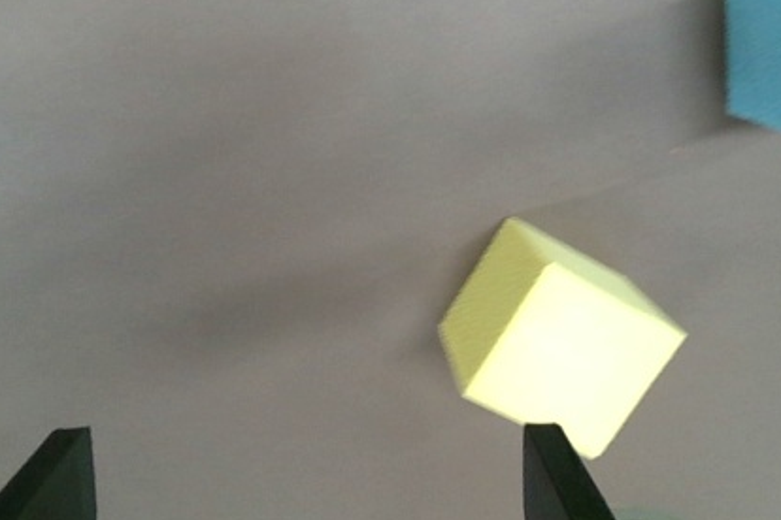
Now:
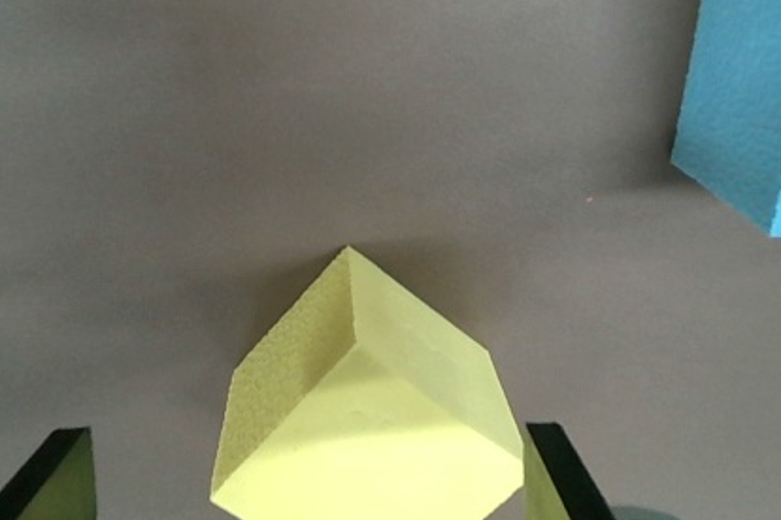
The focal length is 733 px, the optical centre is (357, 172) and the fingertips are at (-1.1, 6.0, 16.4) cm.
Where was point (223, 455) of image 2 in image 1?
[462, 368]
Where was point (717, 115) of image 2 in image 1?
[754, 71]
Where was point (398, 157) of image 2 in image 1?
[533, 146]
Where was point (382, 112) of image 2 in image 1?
[516, 117]
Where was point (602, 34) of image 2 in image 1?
[661, 33]
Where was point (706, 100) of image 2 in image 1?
[744, 63]
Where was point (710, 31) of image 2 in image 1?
[736, 15]
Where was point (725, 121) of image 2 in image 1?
[760, 74]
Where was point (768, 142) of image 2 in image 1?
out of view
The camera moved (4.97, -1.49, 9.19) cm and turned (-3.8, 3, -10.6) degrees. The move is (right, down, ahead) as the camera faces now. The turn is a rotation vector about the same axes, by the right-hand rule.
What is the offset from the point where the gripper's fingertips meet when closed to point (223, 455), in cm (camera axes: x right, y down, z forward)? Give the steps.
Same point in image 1: (462, 368)
Lens distortion: small
Without the rotation = (462, 368) rotated by (3.8, -3, 10.6) degrees = (389, 328)
Parallax in x = 389 − 223 = 166 px
Pixels from centre = 389 − 357 = 32 px
Depth = (focal length × move right − pixels from centre × move ahead) / parallax = (733 × 4.97 − 32 × 9.19) / 166 = (3643.01 − 294.08) / 166 = 3348.93 / 166 = 20.2 cm
Right of the camera = (x − centre x) × depth / focal length = (223 − 357) × 20.2 / 733 = -3.7 cm
Down from the camera = (y − centre y) × depth / focal length = (455 − 172) × 20.2 / 733 = 7.8 cm
Offset = (right, down, depth) − fingertips = (-3.7, 7.8, 20.2) − (-1.1, 6.0, 16.4) = (-2.6, 1.8, 3.8) cm
Would closing now pinch that exact spot? no
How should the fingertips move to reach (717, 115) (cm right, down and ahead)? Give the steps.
Same point in image 1: (754, 71)
Lens distortion: small
Without the rotation = (754, 71) rotated by (3.8, -3, 10.6) degrees = (725, 95)
Parallax in y = 95 − 115 = -20 px
Pixels from centre = 95 − 172 = -77 px
Depth = (focal length × move down − pixels from centre × move ahead) / parallax = (733 × (-1.49) − (-77) × 9.19) / (-20) = (-1092.17 − (-707.63)) / (-20) = -384.54 / (-20) = 19.2 cm
Right of the camera = (x − centre x) × depth / focal length = (717 − 357) × 19.2 / 733 = 9.4 cm
Down from the camera = (y − centre y) × depth / focal length = (115 − 172) × 19.2 / 733 = -1.5 cm
Offset = (right, down, depth) − fingertips = (9.4, -1.5, 19.2) − (-1.1, 6.0, 16.4) = (10.5, -7.5, 2.8) cm
Would closing now pinch that exact spot? no
